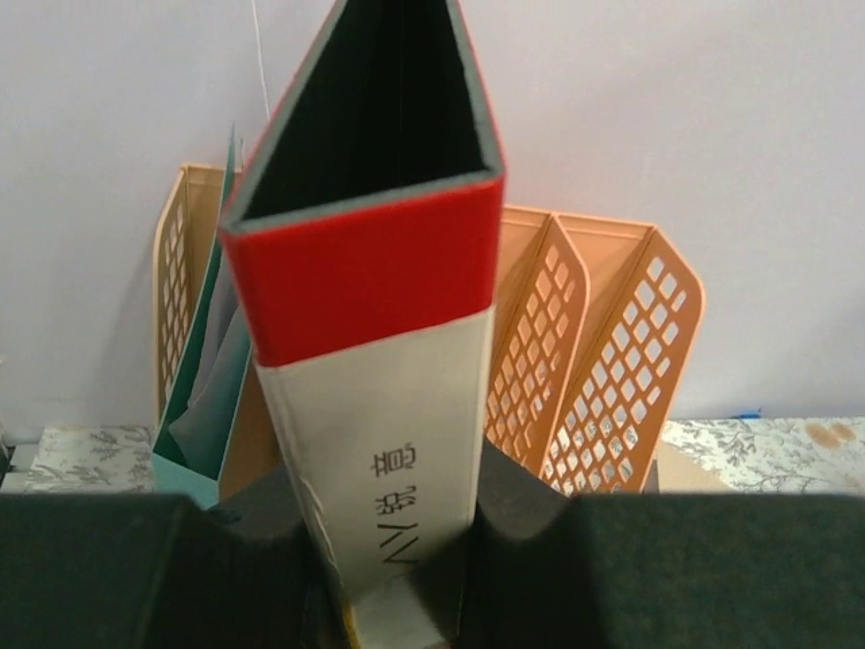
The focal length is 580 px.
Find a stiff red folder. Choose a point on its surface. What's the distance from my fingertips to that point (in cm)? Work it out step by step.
Where the fingertips would meet: pixel (405, 404), depth: about 14.9 cm
Stiff red folder: pixel (361, 219), depth: about 4.6 cm
Ahead = object depth - fingertip depth = 4.6 - 14.9 = -10.3 cm
Right of the fingertips: about -0.2 cm
Down from the fingertips: about -2.7 cm
Straight-line distance = sqrt(ahead^2 + right^2 + down^2) = sqrt((-10.3)^2 + (-0.2)^2 + (-2.7)^2) = 10.6 cm
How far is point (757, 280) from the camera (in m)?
0.547
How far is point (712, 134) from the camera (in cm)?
42.8
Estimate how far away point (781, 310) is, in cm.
58.6
